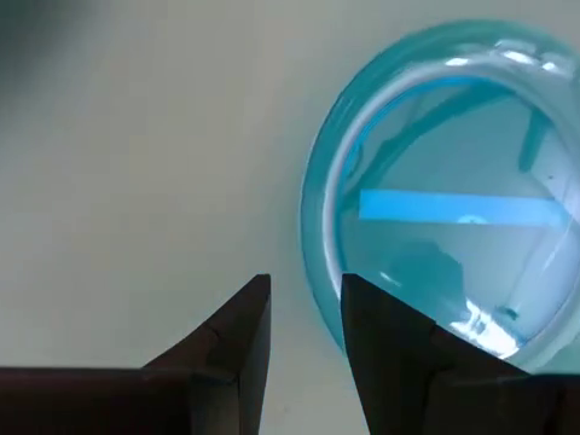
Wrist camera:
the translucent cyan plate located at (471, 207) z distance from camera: 0.167m
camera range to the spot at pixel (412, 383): 0.065m
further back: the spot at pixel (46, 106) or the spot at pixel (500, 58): The spot at pixel (500, 58)
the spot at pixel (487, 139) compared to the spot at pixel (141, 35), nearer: The spot at pixel (141, 35)
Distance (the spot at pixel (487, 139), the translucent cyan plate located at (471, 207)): 0.029m
